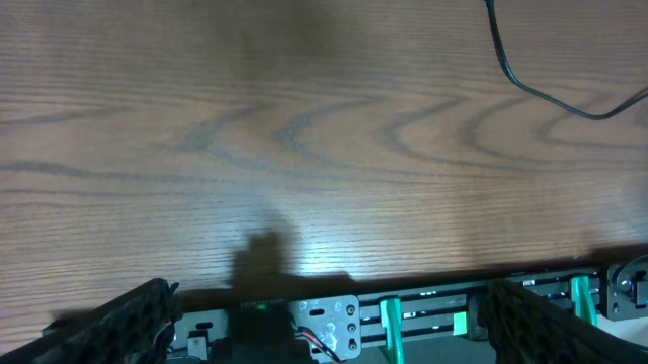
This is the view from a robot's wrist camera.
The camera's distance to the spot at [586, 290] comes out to 15 inches.
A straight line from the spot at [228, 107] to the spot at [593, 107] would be 17 inches long.
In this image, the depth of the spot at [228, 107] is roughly 13 inches.
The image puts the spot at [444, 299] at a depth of 14 inches.
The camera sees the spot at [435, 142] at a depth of 15 inches.
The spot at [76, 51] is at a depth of 12 inches.
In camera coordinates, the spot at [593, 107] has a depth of 16 inches.
